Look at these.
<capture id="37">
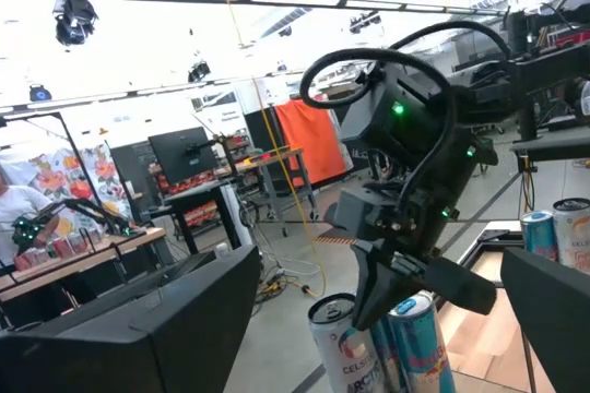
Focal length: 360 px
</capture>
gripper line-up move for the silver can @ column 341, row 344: left: 1.9 centimetres; down: 19.6 centimetres
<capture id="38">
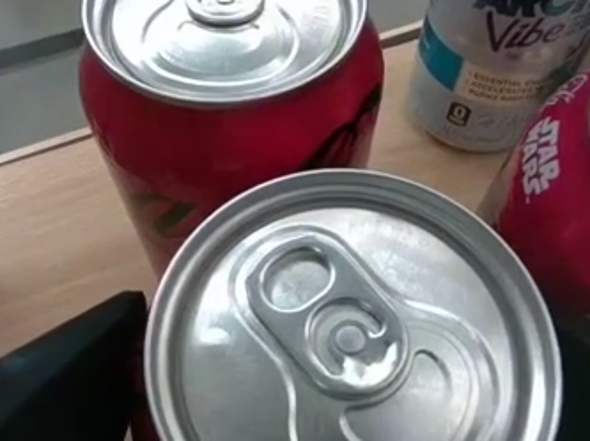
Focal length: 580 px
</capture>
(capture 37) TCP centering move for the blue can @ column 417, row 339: right: 5.7 centimetres; down: 19.8 centimetres
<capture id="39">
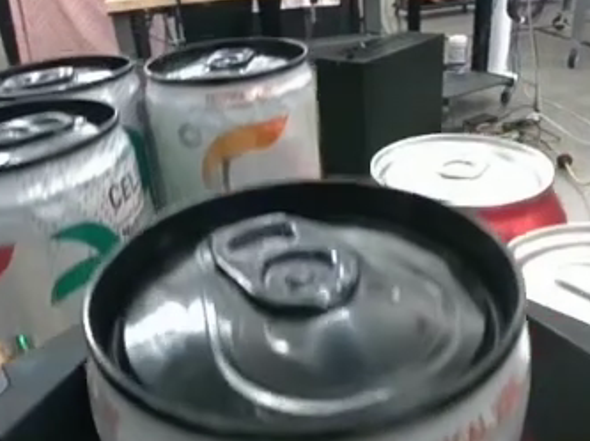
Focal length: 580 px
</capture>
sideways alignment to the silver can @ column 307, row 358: left: 0.6 centimetres
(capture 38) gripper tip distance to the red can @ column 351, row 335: 3.6 centimetres
